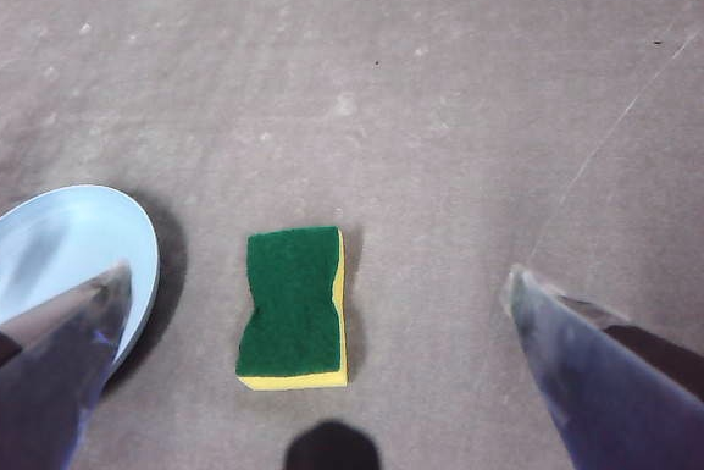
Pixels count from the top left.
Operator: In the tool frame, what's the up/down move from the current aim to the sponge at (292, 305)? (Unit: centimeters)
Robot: 13.6 centimetres down
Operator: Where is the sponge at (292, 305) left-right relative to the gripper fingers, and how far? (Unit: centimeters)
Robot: 2.0 centimetres to the left
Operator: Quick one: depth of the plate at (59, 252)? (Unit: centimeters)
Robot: about 46.5 centimetres
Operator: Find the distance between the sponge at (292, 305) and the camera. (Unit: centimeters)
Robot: about 35.8 centimetres
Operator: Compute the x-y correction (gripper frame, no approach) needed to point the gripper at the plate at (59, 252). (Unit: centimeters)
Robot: 22.1 centimetres to the left and 15.6 centimetres down
